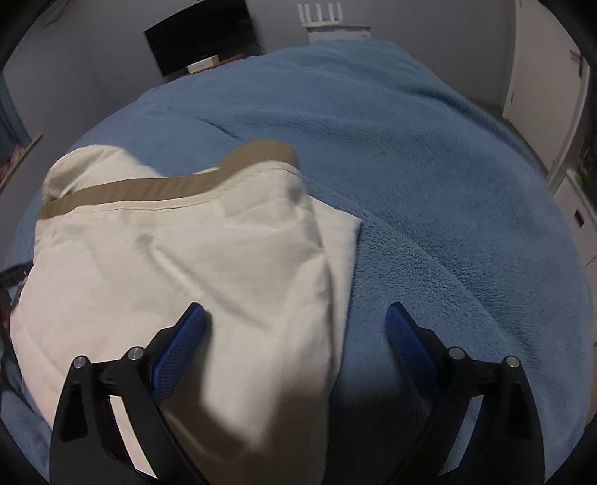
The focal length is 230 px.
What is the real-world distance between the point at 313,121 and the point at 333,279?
162 mm

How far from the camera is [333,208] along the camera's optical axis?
0.141m

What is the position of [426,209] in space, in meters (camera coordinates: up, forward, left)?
(0.022, 0.130, -0.083)

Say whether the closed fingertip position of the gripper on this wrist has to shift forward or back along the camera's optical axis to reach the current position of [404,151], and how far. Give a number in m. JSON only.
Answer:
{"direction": "forward", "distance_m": 0.023}

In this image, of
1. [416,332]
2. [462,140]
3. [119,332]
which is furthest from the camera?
[462,140]

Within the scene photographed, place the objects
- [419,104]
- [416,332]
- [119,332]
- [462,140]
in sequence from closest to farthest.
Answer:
[416,332] < [119,332] < [462,140] < [419,104]

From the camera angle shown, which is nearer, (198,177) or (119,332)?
(119,332)

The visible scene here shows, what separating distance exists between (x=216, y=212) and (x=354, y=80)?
0.232 meters

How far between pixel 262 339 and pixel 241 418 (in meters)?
0.039

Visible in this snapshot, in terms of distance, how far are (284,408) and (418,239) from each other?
0.115 m

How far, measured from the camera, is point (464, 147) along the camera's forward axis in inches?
5.29

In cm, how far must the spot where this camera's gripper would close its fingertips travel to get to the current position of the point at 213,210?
8.2

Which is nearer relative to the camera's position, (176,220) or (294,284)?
(294,284)

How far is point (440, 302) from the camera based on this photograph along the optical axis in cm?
10.4

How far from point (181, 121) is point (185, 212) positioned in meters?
0.275

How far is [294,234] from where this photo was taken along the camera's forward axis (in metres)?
0.117

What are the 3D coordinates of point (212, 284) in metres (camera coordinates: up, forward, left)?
(-0.022, 0.115, 0.045)

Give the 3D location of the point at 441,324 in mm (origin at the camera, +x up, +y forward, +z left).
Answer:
(-43, 98, -76)

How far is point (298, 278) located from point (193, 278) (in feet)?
0.194

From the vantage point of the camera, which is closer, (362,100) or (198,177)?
(198,177)

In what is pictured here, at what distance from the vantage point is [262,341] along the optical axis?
0.097 meters

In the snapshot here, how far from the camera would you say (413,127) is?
0.521ft

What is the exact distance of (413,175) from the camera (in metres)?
0.143

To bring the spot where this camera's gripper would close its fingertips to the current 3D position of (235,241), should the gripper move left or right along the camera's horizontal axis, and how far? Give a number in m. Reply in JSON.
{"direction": "left", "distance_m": 0.034}

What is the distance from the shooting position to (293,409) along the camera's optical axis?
8.2cm

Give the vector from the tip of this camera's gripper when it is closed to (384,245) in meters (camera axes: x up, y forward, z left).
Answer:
(0.035, 0.000, -0.050)

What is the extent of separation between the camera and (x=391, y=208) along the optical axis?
5.48 inches
